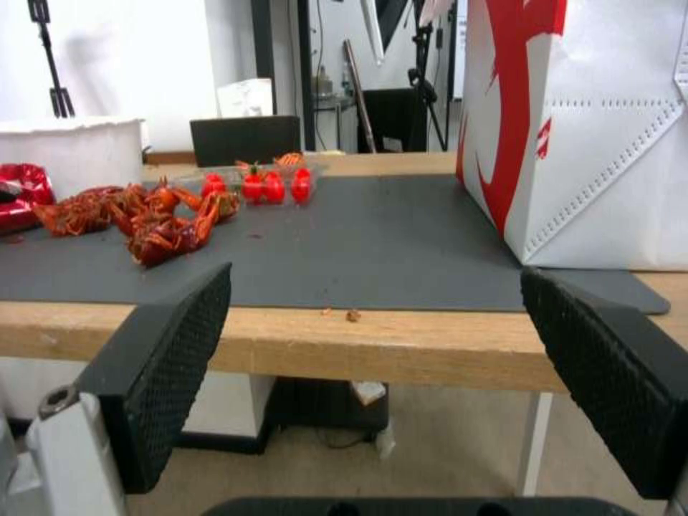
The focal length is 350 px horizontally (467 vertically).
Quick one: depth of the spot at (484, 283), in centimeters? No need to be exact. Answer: 28 centimeters
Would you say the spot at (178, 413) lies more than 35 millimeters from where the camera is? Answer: yes
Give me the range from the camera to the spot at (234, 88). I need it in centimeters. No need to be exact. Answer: 81 centimeters
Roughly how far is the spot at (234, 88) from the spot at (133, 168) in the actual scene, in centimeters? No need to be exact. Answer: 29 centimeters
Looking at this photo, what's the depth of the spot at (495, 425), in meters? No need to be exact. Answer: 1.25 meters
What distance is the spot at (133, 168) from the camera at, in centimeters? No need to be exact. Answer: 61 centimeters
